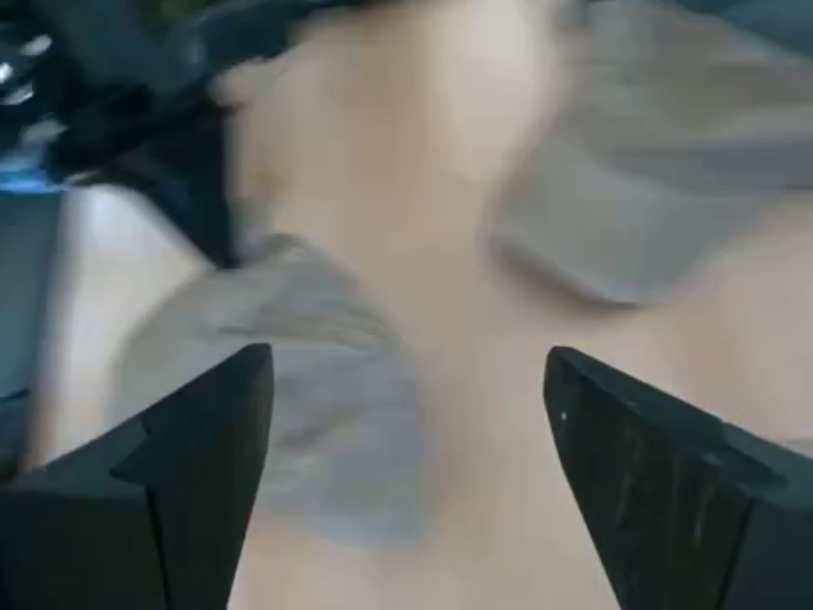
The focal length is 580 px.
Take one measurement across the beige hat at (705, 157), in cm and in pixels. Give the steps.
True span: about 18.0 cm
Edge pixels: (656, 299), (748, 36)
Span in the image = sqrt((748 - 656)^2 + (299 - 36)^2) = 279 px
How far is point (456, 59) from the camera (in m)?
0.500
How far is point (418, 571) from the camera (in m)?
0.339
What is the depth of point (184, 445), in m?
0.066
